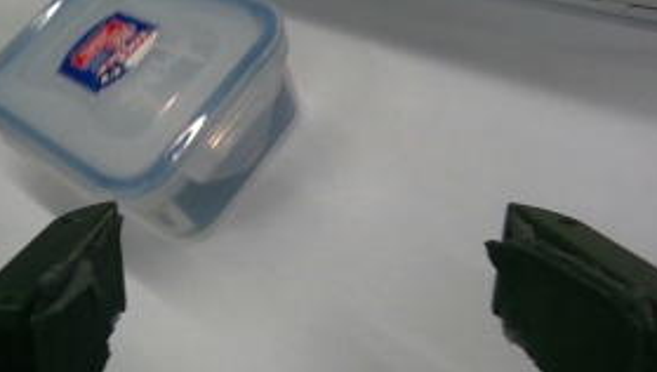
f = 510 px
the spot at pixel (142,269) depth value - 20 centimeters
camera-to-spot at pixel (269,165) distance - 21 centimeters
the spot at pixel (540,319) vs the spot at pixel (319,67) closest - The spot at pixel (540,319)
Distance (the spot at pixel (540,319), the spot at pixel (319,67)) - 17 centimeters
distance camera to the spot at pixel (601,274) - 7 centimeters
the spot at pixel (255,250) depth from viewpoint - 19 centimeters
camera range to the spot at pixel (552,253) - 8 centimeters
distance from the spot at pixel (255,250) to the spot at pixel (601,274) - 14 centimeters
